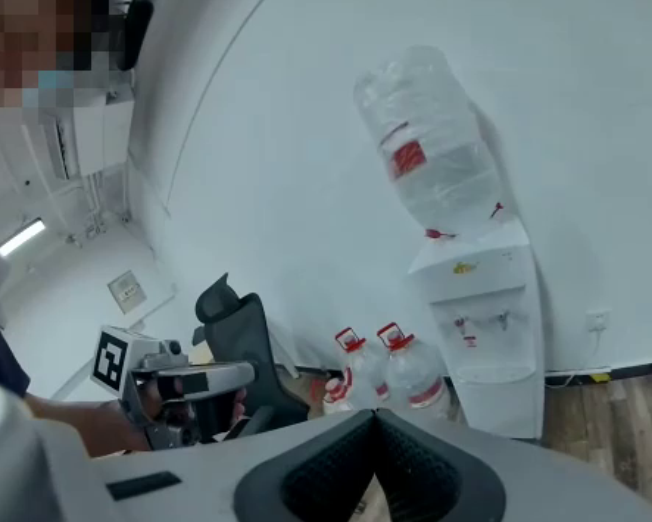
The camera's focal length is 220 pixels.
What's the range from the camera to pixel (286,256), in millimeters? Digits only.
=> 1299
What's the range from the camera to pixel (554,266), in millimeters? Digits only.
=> 485
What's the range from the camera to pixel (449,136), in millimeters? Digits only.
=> 398
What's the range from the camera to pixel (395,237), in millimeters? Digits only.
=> 833
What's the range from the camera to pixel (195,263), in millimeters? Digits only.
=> 2326
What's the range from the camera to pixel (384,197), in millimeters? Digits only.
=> 801
